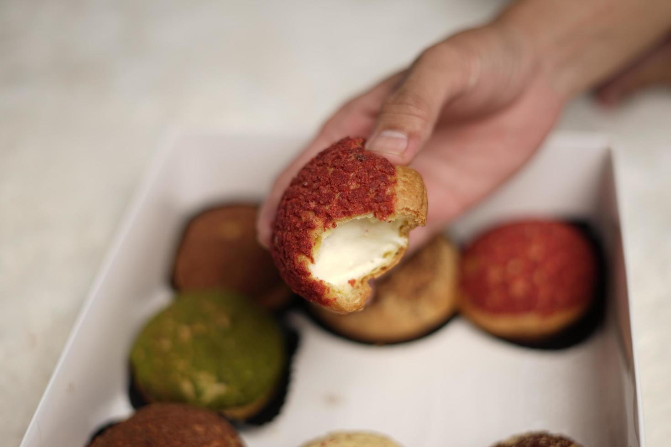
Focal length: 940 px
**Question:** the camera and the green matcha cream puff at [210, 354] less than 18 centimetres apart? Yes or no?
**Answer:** No

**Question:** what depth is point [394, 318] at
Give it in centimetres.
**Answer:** 45.0 centimetres

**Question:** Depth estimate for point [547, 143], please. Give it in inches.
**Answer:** 18.9 inches

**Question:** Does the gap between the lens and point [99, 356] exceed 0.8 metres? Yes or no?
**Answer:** No

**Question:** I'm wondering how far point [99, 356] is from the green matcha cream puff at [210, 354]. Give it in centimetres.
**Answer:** 4.8 centimetres

